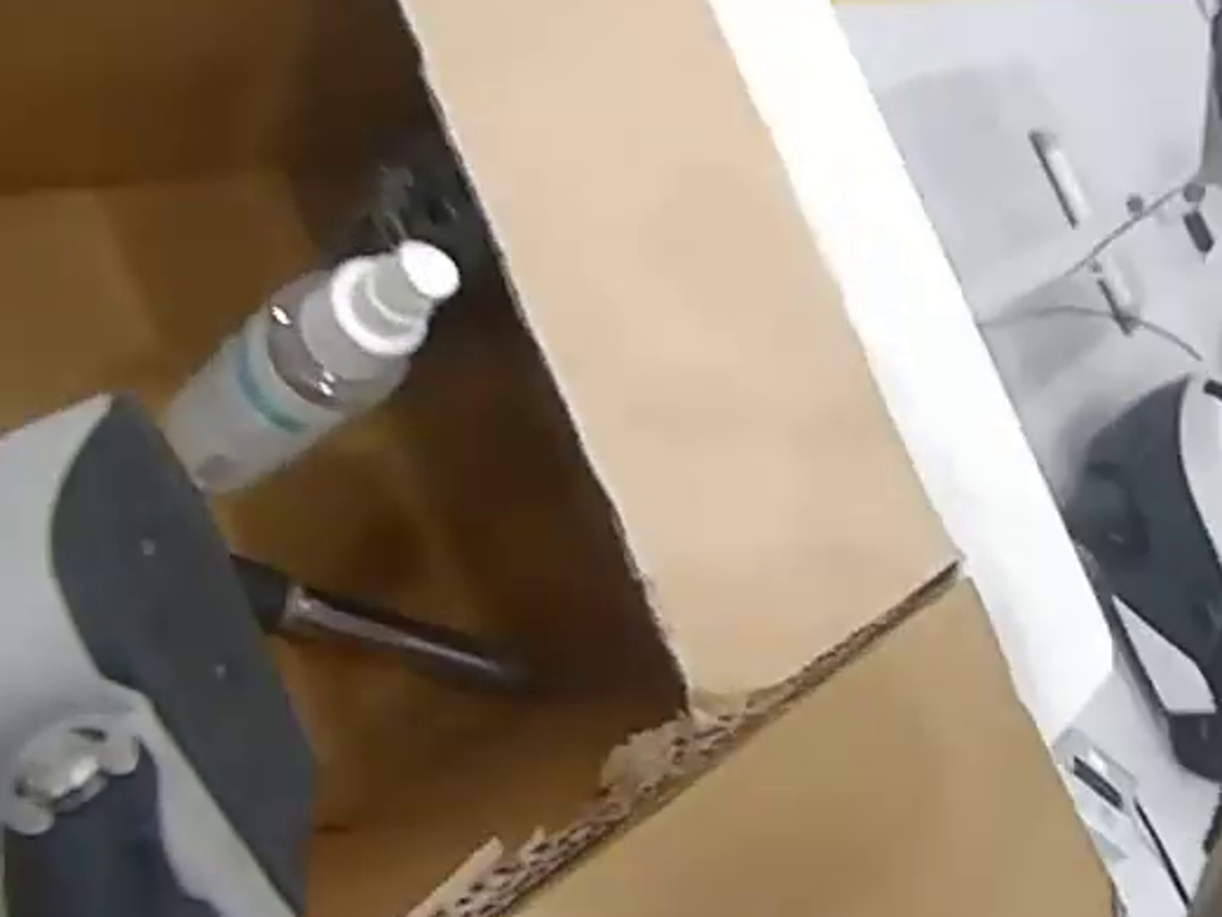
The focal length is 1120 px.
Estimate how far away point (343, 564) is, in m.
0.381
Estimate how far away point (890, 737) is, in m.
0.301
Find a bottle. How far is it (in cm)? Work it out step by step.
Location: (329, 345)
Opposite edges: (275, 295), (355, 417)
Size in the image = sqrt((355 - 275)**2 + (417 - 295)**2) = 146 px
True size ~ 3.7 cm
Depth = focal length * true size / size in the image = 1120 * 3.7 / 146 = 28.4 cm
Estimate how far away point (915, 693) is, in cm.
31.5
